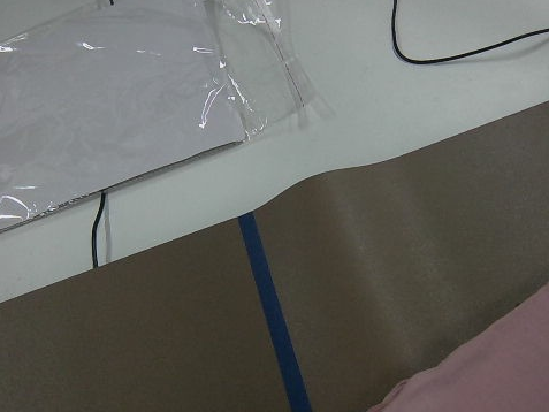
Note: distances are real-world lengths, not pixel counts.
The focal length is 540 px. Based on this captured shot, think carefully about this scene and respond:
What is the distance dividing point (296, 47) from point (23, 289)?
35.7 cm

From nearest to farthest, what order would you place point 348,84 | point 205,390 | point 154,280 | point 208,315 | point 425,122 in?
point 205,390
point 208,315
point 154,280
point 425,122
point 348,84

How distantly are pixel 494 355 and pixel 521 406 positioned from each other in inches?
1.02

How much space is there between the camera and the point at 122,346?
308 millimetres

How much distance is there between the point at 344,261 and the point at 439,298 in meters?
0.06

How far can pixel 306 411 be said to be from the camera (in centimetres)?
26.0

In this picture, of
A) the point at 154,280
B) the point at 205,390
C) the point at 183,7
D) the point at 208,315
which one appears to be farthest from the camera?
the point at 183,7

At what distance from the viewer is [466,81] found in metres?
0.49

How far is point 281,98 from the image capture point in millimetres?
542

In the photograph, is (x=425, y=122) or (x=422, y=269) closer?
(x=422, y=269)

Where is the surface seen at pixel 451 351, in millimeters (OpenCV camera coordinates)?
(88, 72, 259)

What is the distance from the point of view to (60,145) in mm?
572

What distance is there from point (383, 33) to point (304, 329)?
0.38 meters

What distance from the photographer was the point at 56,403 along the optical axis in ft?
0.98

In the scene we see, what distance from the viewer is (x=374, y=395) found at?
25.6cm

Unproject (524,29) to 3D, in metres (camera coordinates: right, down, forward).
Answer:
(0.244, -0.173, 0.515)

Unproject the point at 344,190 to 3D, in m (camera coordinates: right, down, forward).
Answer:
(0.043, -0.010, 0.329)

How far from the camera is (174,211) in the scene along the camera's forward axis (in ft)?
1.62

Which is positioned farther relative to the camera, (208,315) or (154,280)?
(154,280)

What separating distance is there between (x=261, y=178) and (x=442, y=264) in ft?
0.77

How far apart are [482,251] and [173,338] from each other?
178 mm

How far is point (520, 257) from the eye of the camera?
0.28m

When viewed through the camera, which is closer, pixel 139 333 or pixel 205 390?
pixel 205 390
